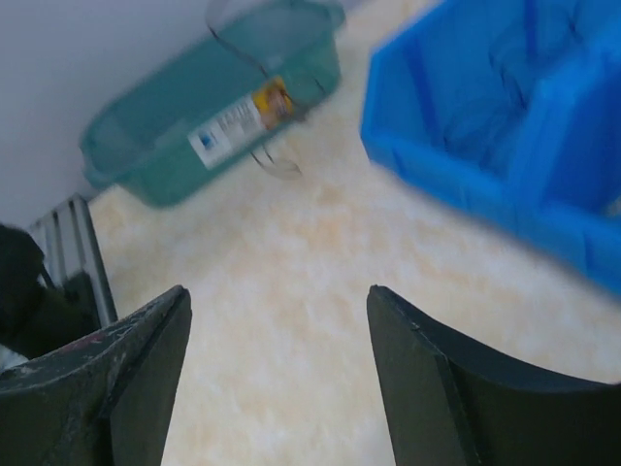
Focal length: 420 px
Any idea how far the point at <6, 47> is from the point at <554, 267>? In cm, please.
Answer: About 65.4 centimeters
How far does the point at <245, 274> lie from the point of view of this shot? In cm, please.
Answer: About 38.8 centimeters
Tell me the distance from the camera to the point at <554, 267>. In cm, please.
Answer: About 28.0 centimeters
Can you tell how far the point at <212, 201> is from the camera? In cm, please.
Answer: About 48.7 centimeters
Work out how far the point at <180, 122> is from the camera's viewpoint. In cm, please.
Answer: About 64.2 centimeters
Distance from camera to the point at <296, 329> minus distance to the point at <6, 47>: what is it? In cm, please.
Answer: About -19.1 centimeters
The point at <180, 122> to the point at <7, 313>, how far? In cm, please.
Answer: About 39.7 centimeters
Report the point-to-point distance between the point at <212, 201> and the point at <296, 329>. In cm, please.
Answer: About 22.2 centimeters
